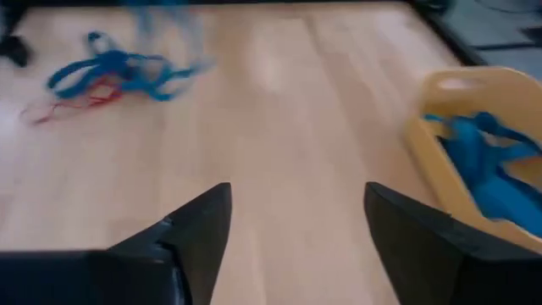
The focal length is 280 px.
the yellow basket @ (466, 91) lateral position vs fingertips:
232 millimetres to the right
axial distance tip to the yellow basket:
247 millimetres
